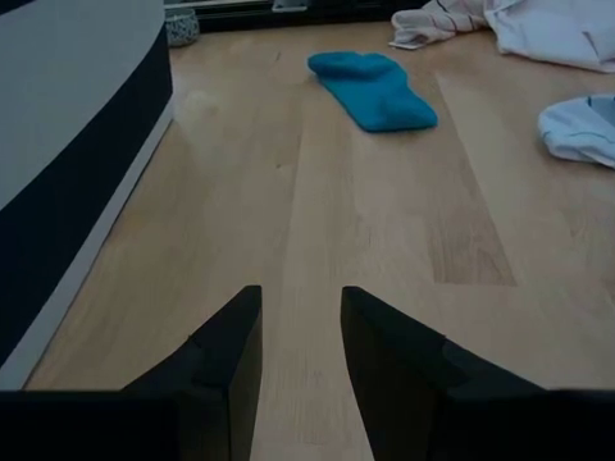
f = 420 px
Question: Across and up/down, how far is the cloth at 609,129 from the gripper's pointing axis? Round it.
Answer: It's 23 cm to the right and 3 cm up.

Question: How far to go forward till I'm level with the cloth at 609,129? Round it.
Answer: 21 cm more.

